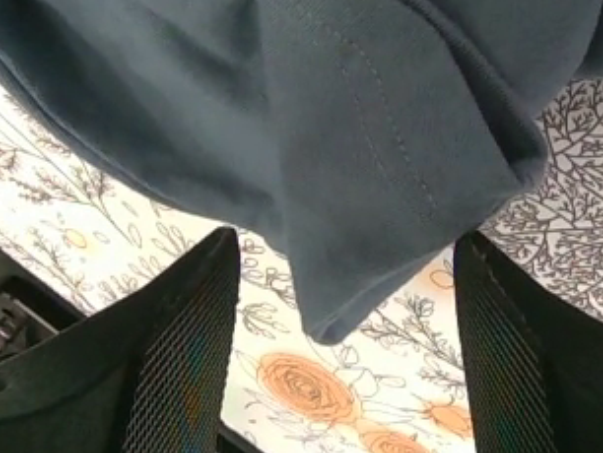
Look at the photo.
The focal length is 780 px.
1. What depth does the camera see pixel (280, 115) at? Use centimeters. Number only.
14.7
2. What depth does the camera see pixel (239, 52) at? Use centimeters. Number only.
16.8
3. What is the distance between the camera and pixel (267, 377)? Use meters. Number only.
0.289
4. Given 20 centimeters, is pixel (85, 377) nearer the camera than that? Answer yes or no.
yes
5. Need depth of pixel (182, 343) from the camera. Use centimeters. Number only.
10.2
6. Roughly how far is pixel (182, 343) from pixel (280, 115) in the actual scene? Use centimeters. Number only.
5.9
